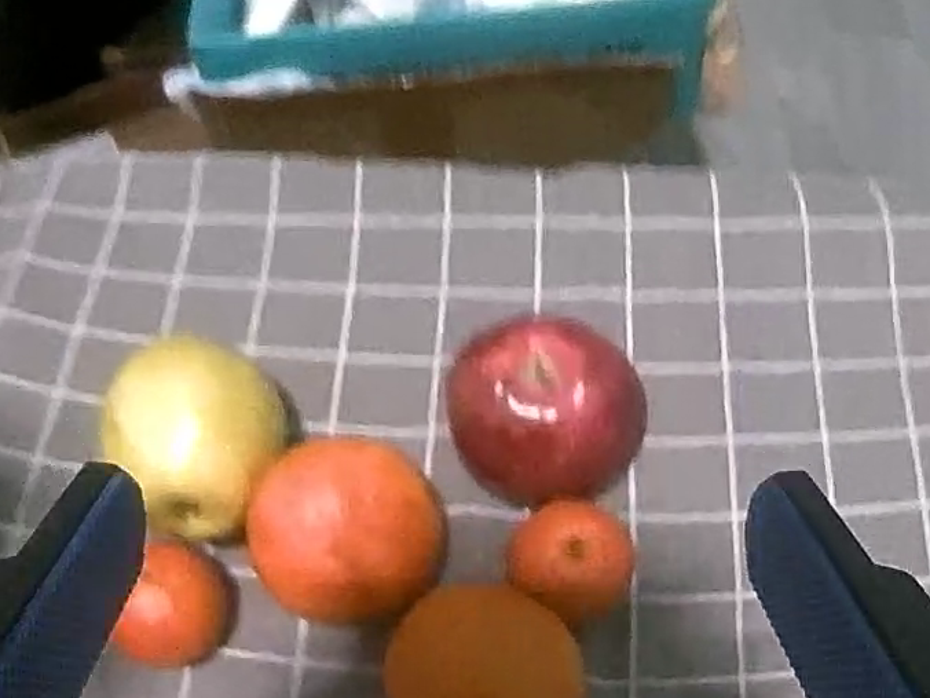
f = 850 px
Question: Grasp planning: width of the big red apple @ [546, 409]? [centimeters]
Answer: 6.8 cm

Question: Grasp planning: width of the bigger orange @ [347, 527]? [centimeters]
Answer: 6.8 cm

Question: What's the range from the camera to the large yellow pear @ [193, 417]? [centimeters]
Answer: 27.4 cm

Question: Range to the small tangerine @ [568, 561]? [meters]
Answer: 0.261 m

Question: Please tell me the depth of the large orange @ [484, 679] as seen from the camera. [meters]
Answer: 0.226 m

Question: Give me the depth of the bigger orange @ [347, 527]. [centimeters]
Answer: 25.8 cm

